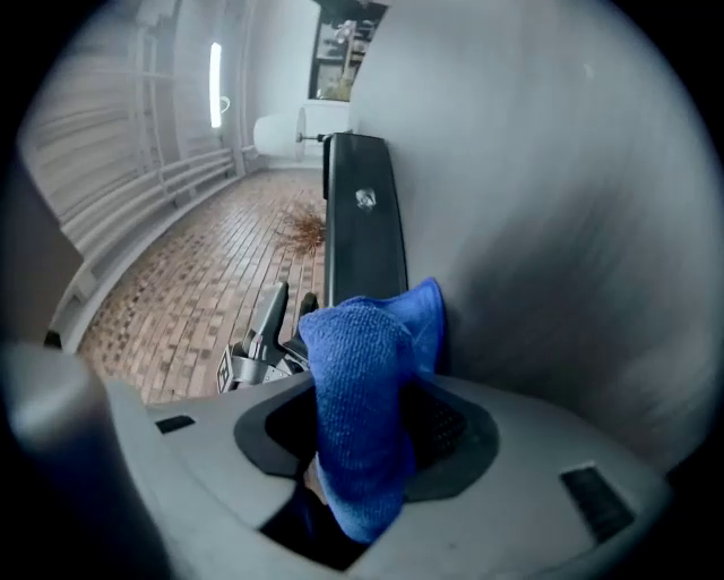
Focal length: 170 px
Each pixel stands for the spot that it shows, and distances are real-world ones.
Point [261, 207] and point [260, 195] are 0.44 metres apart.
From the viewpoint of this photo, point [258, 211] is 1.32 metres away.
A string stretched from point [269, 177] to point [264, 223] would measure 1.85 metres.
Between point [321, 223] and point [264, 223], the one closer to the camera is point [321, 223].
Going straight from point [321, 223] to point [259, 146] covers 0.40 metres.
